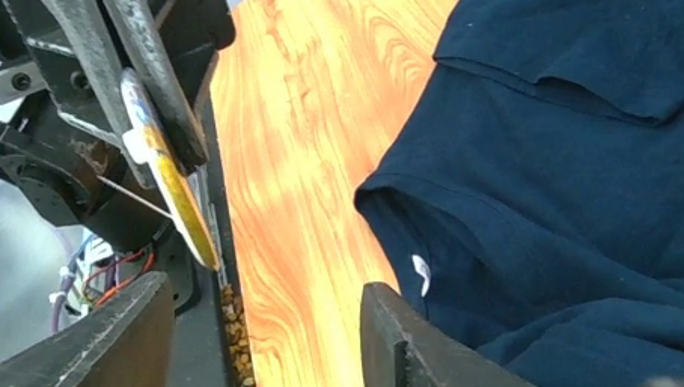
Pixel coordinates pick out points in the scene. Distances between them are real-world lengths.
Q: Please determine how far apart the point at (x=54, y=288) and the point at (x=171, y=23) are. Reply in plain English.
A: Between the point at (x=54, y=288) and the point at (x=171, y=23), the distance is 440 mm.
Q: Please determine how far apart the point at (x=505, y=295) and the point at (x=166, y=33) are. Reply in plain English.
A: Between the point at (x=505, y=295) and the point at (x=166, y=33), the distance is 206 mm.
Q: Please determine how far apart the point at (x=650, y=77) and the point at (x=662, y=36) are. Reply in plain English.
A: Between the point at (x=650, y=77) and the point at (x=662, y=36), the distance is 24 mm.
Q: Next: the point at (x=650, y=77) or the point at (x=54, y=288), which is closer to the camera? Reply in plain English.
A: Between the point at (x=54, y=288) and the point at (x=650, y=77), the nearer to the camera turns out to be the point at (x=650, y=77).
Q: Which is farther out, the point at (x=171, y=23) or the point at (x=662, y=36)? Reply in plain English.
A: From the camera's viewpoint, the farther of the point at (x=171, y=23) and the point at (x=662, y=36) is the point at (x=662, y=36).
Q: Find out if the point at (x=166, y=33) is farther than 93 mm from the camera
Answer yes or no.
A: Yes
Q: is the camera less than 700 mm away from the point at (x=232, y=285)
Answer yes or no.
A: Yes
Q: Please tell me the depth of the point at (x=505, y=295) as seen from the camera. Reply in plain English.
A: The z-distance from the camera to the point at (x=505, y=295) is 315 mm.
